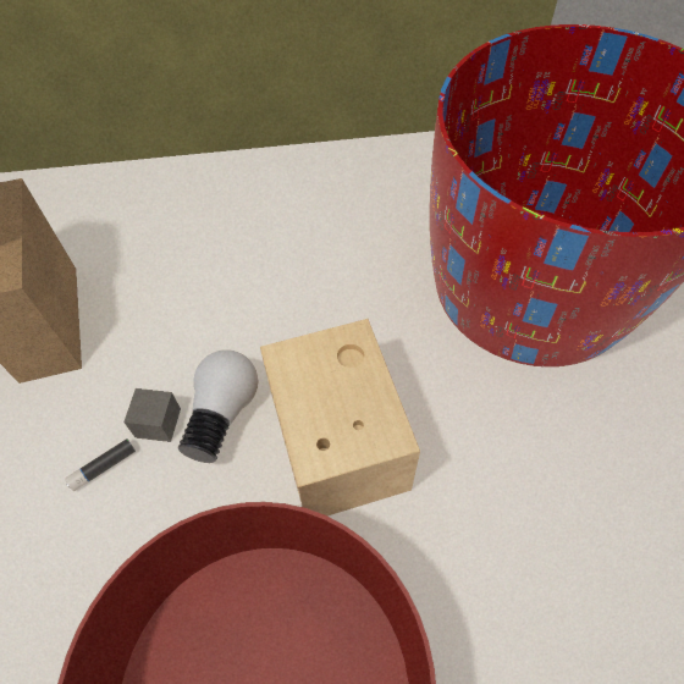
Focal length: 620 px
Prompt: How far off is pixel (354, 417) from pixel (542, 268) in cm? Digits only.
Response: 13

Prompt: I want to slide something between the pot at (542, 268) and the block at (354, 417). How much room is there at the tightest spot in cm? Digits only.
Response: 6

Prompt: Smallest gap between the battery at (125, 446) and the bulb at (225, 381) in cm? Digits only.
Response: 4

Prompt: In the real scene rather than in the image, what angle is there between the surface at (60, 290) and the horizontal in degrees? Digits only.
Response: 90

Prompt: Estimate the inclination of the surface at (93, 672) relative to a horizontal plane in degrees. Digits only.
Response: 86

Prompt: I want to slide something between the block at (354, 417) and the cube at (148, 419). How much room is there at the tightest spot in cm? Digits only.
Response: 6

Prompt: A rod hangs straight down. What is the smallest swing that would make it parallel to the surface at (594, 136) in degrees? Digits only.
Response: 5

